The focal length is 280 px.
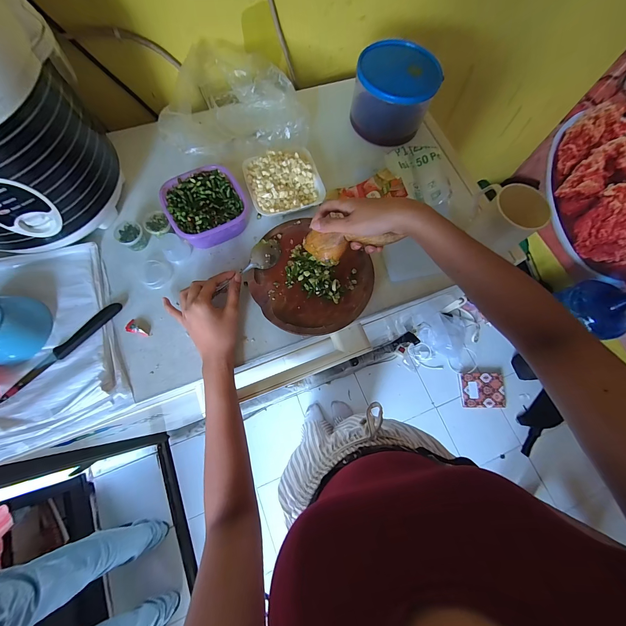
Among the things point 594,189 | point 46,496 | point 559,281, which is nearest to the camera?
point 46,496

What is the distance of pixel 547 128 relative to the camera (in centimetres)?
115.2

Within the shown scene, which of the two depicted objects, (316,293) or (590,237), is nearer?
(316,293)

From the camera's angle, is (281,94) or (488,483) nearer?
(488,483)

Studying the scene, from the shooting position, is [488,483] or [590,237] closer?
[488,483]

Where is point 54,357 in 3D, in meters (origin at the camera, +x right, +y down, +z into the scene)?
(-0.372, 0.064, 0.407)

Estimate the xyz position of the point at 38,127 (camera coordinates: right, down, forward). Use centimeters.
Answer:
(-32.7, -22.0, 33.6)

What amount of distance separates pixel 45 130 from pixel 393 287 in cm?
50.9

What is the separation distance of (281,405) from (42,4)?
4.332 feet

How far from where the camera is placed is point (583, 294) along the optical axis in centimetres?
121.6

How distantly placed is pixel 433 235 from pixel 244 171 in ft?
1.141

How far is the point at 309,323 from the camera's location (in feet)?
1.400

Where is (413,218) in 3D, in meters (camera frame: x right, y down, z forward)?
(0.107, -0.101, 0.300)

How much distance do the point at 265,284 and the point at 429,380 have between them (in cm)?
125.9

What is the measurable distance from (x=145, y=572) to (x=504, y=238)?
5.329 ft

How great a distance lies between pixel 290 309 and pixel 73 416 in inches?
13.02

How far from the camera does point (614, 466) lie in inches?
8.18

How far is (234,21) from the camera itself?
509 mm

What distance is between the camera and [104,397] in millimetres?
388

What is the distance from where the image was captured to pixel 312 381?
49.55 inches

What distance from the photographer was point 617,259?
1.231 meters

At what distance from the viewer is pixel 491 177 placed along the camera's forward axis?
55.15 inches

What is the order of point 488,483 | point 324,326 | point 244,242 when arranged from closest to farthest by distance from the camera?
point 488,483 < point 324,326 < point 244,242
